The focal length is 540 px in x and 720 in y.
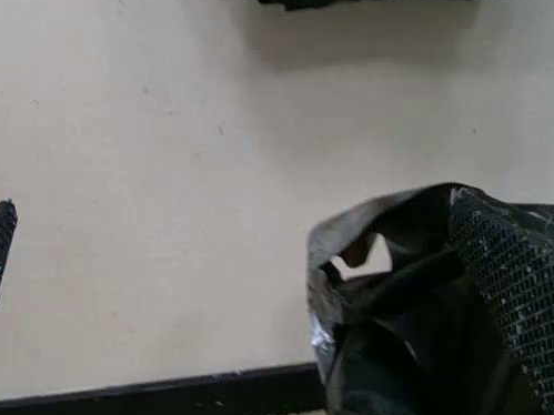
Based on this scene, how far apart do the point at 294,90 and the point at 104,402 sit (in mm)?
358

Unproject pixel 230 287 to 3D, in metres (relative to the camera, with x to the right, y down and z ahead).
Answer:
(-0.056, 0.070, 0.635)

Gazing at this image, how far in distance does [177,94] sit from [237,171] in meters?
0.093

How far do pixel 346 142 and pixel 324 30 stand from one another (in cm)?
9.9

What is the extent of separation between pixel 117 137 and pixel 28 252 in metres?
0.141

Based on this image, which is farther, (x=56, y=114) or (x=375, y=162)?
(x=375, y=162)

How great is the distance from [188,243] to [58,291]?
15.2 cm

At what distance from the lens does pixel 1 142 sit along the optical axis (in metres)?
0.513

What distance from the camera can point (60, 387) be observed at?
625mm

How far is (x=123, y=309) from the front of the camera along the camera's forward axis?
24.03 inches

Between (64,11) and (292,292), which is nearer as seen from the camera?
(64,11)

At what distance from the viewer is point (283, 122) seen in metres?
0.582

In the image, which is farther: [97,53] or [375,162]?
[375,162]

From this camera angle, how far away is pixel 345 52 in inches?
22.56

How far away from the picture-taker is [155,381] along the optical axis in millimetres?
653

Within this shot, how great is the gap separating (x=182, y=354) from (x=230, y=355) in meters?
0.059

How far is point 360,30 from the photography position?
22.37 inches

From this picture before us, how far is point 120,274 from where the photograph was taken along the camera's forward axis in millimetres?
595

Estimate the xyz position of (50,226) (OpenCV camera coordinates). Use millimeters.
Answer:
(-244, 17, 555)

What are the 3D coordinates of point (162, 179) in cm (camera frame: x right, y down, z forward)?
(-12.3, -2.3, 57.0)

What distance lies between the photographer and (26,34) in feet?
1.594
